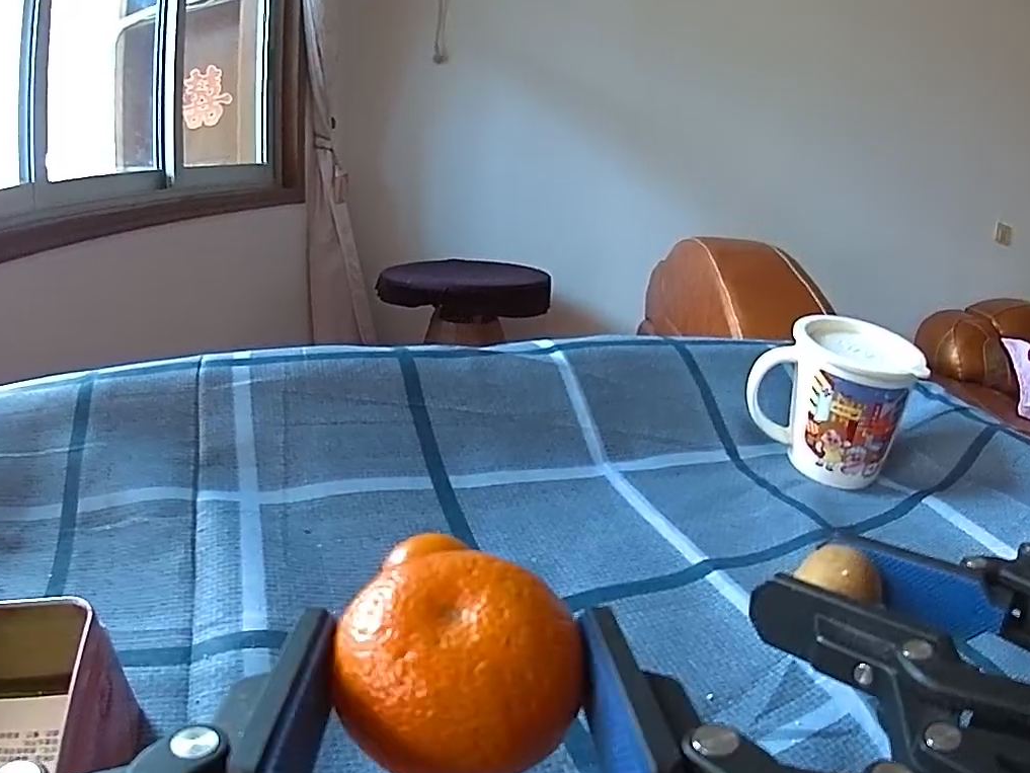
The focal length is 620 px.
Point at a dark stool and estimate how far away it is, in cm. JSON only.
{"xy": [470, 295], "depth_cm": 195.6}
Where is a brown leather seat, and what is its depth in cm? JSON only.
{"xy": [965, 351], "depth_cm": 170.0}
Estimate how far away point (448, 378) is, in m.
0.385
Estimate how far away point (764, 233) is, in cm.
208.5
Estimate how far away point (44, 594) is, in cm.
24.3
